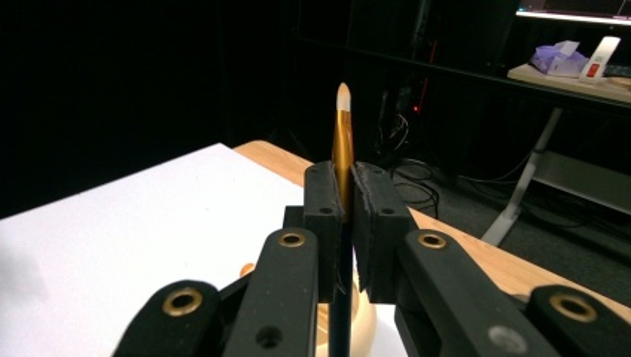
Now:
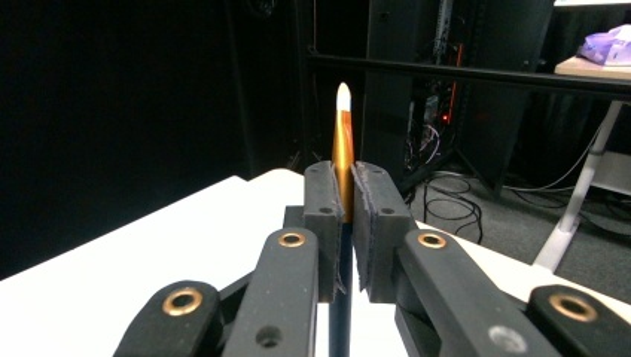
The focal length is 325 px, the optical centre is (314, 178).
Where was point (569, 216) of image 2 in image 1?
[512, 205]
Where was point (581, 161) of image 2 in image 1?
[527, 158]
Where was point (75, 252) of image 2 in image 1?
[80, 196]
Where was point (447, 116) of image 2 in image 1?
[417, 108]
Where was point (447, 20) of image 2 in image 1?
[425, 15]
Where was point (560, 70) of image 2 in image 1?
[513, 75]
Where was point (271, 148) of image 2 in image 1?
[249, 123]
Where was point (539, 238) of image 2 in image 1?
[485, 224]
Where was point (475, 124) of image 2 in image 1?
[441, 117]
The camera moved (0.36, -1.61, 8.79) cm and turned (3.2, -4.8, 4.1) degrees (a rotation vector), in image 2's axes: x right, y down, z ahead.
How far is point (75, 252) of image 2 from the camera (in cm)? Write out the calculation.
Match in image 1: (80, 196)
Lens distortion: small
With the camera's turn undone = (80, 196) rotated by (-3.2, 4.8, -4.1) degrees = (120, 228)
Disparity in x = 120 − 75 = 45 px
Pixels from centre = 120 − 314 = -194 px
Depth = (focal length × move right − pixels from centre × move ahead) ÷ disparity = (325 × 0.36 − (-194) × 8.79) ÷ 45 = (117 − (-1705.26)) ÷ 45 = 1822.26 ÷ 45 = 40.5 cm
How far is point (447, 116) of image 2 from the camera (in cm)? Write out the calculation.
Match in image 1: (417, 108)
Lens distortion: small
With the camera's turn undone = (417, 108) rotated by (-3.2, 4.8, -4.1) degrees = (442, 117)
Disparity in x = 442 − 447 = -5 px, too small to triangulate
Depth by eye ≈ 182.8 cm
